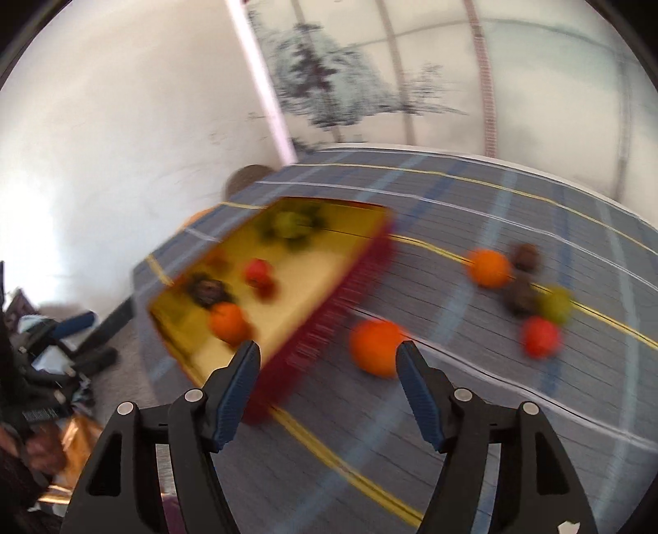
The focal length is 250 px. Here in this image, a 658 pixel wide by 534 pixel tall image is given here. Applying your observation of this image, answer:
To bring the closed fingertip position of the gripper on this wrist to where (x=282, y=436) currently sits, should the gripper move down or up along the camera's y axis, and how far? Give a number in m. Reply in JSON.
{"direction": "down", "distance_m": 0.075}

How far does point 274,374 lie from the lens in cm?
15.9

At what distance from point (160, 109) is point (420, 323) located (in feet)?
5.84

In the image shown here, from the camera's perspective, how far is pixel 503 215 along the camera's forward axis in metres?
0.27

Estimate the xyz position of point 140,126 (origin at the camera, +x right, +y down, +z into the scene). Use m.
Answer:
(-1.139, -0.935, 1.014)

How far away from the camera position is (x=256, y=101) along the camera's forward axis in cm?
145.5

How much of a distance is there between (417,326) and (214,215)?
18.98 inches

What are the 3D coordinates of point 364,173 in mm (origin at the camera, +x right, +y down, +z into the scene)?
(75, -210, 469)

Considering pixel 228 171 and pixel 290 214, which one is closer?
pixel 290 214

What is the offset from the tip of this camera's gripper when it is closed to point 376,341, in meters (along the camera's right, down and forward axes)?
(0.032, 0.004, 0.032)

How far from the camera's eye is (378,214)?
261mm

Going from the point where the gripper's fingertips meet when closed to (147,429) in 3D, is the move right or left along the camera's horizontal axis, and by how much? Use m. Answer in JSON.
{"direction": "left", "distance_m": 0.059}

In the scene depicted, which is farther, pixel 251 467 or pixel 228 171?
pixel 228 171

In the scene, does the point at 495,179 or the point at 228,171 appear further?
the point at 228,171

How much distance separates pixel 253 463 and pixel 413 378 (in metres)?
0.14

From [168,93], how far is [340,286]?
175.9 centimetres

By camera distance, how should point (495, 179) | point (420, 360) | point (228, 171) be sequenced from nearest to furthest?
point (420, 360), point (495, 179), point (228, 171)

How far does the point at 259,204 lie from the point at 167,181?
1307 millimetres

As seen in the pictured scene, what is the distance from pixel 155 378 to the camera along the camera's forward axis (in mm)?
213

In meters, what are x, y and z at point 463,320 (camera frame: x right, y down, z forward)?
(0.113, 0.034, 0.186)

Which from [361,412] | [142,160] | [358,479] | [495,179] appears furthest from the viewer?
[142,160]

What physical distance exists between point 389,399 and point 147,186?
171.9cm

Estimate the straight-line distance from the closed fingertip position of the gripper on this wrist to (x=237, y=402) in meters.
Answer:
0.06

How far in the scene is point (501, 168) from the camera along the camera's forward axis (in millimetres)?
383

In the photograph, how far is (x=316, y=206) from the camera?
0.32 metres

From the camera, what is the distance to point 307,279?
0.27 meters

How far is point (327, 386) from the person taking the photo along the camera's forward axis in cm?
17.7
